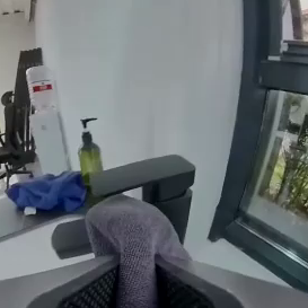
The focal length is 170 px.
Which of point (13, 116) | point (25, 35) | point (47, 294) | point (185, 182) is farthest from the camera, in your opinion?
point (25, 35)

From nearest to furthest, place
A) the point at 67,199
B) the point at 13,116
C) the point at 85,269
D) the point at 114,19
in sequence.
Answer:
the point at 85,269 → the point at 67,199 → the point at 114,19 → the point at 13,116

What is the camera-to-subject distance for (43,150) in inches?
63.45

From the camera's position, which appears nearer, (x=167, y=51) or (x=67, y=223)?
(x=67, y=223)

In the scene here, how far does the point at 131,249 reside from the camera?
8.9 cm

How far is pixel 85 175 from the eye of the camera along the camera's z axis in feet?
1.381

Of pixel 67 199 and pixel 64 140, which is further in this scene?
pixel 64 140

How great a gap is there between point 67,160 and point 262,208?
1.864 meters

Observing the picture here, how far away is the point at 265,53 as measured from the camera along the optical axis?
39.1 centimetres

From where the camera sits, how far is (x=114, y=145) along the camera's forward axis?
2.122 feet

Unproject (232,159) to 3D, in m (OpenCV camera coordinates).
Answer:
(0.243, 0.014, 0.506)

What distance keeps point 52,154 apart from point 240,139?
181.7 cm

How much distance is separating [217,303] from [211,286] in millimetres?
12

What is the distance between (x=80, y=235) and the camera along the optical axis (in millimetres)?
151

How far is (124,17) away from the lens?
1.314 feet

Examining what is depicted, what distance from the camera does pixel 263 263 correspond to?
0.512 meters

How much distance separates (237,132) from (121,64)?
38.9cm

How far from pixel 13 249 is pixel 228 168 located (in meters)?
0.593

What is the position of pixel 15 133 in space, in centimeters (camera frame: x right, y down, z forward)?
(-172.6, -29.6, 174.9)

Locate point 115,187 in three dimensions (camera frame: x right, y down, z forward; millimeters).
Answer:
(-31, 27, 131)

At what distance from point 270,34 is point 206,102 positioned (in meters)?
0.273

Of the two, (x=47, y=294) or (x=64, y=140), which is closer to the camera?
(x=47, y=294)

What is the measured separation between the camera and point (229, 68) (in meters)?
0.384
